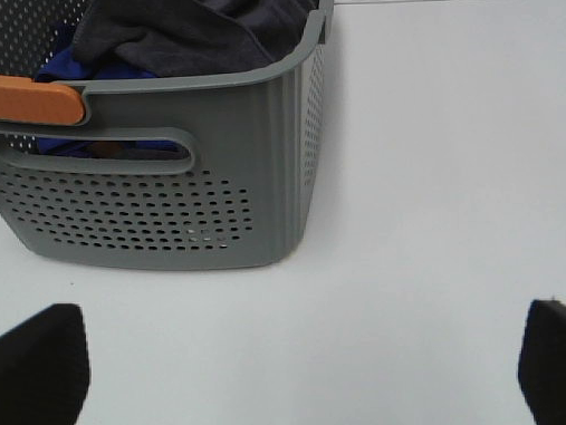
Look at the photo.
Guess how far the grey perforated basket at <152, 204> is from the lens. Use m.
0.368 m
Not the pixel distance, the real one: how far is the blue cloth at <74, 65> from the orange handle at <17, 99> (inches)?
8.9 in
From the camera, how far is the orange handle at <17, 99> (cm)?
29.3 cm
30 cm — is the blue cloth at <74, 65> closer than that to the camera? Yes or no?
No
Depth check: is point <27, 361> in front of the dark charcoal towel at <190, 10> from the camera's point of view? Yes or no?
Yes
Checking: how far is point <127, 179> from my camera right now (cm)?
34.8 cm
